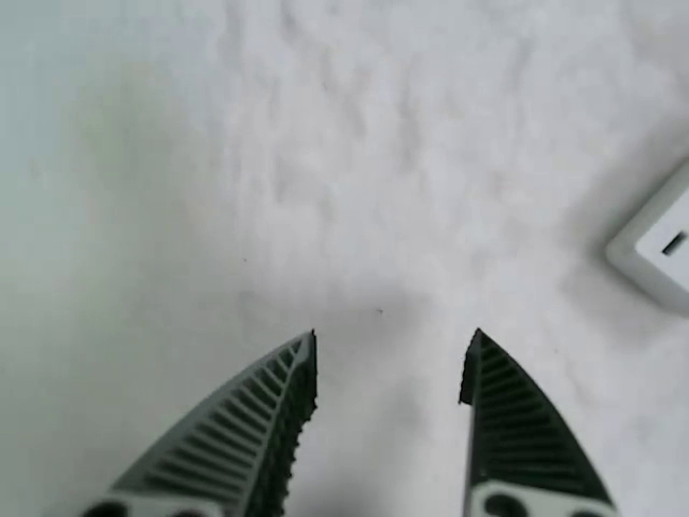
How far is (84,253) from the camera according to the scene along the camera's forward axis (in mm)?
156

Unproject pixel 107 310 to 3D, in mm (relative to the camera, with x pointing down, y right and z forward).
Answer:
(18, -71, 154)

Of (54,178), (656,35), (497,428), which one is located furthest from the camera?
(54,178)

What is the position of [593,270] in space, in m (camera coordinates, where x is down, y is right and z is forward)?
(0.005, 0.067, 0.127)

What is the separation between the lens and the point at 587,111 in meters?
0.13

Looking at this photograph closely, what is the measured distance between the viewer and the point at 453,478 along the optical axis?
0.439 feet

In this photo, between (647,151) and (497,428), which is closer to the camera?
(497,428)

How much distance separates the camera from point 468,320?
13.3cm

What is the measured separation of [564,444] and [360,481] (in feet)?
0.23

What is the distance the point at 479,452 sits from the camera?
0.09m

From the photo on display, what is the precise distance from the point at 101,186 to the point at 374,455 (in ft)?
0.38

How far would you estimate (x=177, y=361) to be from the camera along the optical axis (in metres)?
0.15

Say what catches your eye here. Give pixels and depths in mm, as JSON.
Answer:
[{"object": "outlet socket", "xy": [656, 248], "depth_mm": 117}]

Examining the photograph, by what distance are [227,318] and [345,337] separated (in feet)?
0.12

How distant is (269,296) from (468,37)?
91 millimetres

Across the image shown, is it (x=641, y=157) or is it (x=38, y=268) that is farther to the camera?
(x=38, y=268)

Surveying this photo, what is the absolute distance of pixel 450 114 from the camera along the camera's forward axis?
0.441 feet

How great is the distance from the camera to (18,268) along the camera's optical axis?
161 mm
